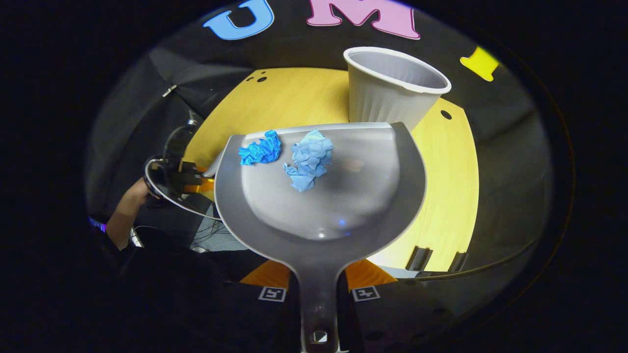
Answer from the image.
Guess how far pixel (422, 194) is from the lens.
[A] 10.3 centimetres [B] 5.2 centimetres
A
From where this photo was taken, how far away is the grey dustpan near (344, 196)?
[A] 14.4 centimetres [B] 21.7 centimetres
A
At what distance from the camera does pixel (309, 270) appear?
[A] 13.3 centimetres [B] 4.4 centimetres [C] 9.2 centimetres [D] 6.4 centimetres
C
